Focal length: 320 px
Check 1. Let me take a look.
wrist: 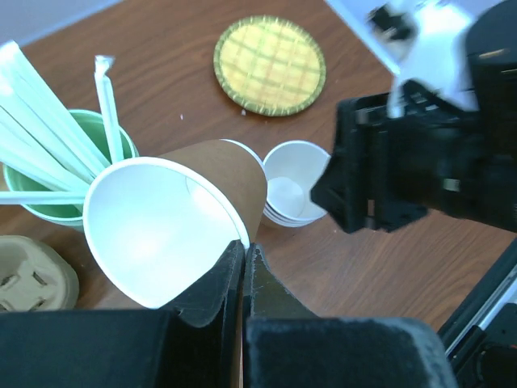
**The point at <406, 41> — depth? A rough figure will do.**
0.19 m

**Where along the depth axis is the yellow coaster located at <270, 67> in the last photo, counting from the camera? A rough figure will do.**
0.50 m

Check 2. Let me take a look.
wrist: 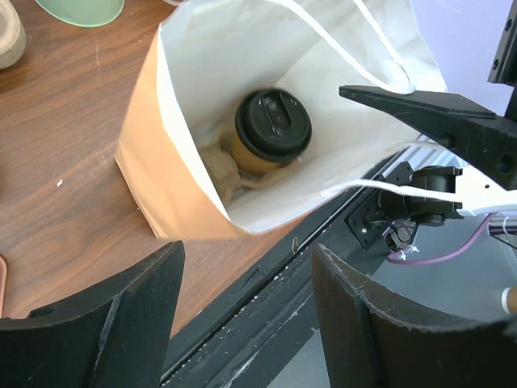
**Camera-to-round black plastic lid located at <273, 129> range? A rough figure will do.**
0.34 m

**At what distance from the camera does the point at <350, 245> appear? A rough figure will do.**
0.54 m

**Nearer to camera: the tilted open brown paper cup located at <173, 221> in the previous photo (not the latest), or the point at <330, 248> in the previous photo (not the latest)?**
The tilted open brown paper cup located at <173, 221> in the previous photo (not the latest)

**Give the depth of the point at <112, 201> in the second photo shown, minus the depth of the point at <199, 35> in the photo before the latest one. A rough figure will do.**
-0.13 m

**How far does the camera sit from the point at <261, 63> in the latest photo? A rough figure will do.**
0.31 m

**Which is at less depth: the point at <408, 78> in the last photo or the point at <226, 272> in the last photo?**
The point at <408, 78> in the last photo

